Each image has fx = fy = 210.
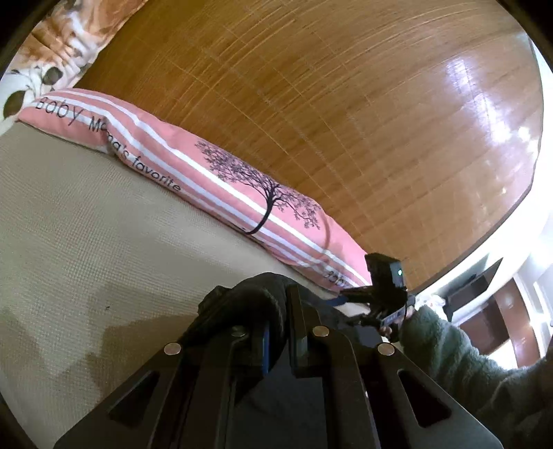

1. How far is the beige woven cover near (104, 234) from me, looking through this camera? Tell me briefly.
Roughly 16.0 centimeters.
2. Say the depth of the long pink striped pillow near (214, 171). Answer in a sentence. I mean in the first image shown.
It's roughly 26.1 centimeters from the lens.
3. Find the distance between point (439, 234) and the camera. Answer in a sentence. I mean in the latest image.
It's about 69.4 centimeters away.
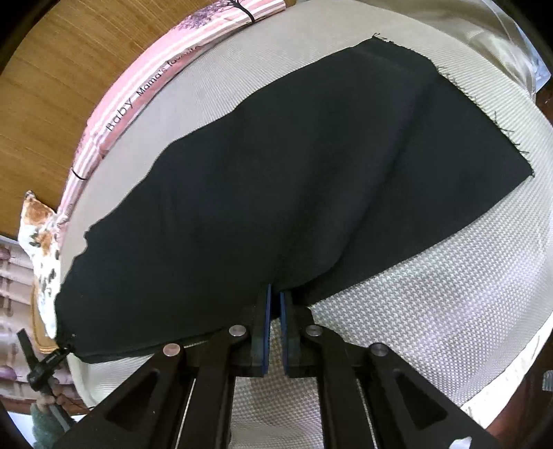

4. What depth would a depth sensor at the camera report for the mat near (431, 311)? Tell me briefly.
8.9 centimeters or so.
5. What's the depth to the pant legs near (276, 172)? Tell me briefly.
Around 14.2 centimeters.
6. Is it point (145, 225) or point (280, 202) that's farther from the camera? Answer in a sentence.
The more distant is point (145, 225).
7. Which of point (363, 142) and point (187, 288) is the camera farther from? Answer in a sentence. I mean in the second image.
Point (187, 288) is more distant.
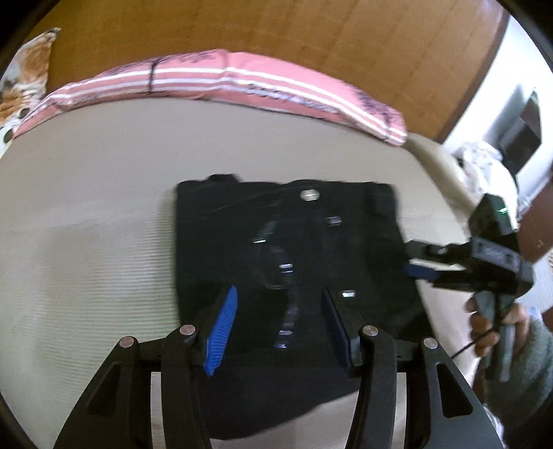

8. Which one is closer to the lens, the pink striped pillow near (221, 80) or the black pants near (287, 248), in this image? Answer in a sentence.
The black pants are the nearer one.
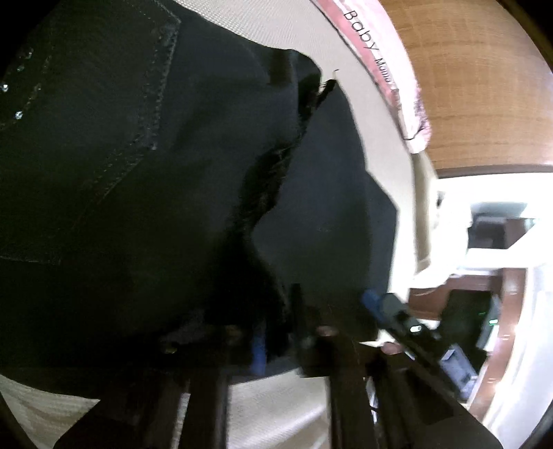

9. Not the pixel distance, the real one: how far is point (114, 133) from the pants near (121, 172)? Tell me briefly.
Somewhere around 1.9 centimeters.
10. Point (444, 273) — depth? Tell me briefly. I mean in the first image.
Estimated at 84.3 centimeters.
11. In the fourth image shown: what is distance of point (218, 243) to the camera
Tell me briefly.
Depth: 10.3 centimeters.
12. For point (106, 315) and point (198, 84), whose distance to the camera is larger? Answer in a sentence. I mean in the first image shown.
Point (198, 84), it's more distant.
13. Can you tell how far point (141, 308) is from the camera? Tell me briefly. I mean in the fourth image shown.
Roughly 7.6 centimeters from the viewpoint.
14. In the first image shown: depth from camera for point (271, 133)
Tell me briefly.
Close to 40.3 centimeters.
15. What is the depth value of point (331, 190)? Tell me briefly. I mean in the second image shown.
Close to 12.4 centimeters.
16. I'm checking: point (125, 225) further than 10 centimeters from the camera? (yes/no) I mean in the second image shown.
yes
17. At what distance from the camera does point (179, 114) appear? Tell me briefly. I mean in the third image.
About 29.3 centimeters.
